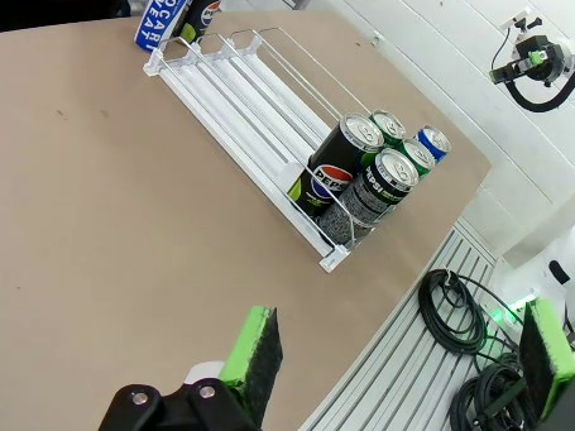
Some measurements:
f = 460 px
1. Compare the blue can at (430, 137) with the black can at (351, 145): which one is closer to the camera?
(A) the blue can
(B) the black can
(B)
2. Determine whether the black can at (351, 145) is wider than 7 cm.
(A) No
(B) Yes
(A)
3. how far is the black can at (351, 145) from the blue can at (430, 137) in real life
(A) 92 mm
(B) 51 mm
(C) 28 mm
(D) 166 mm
(D)
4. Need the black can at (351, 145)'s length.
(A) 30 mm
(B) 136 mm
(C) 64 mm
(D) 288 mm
(B)
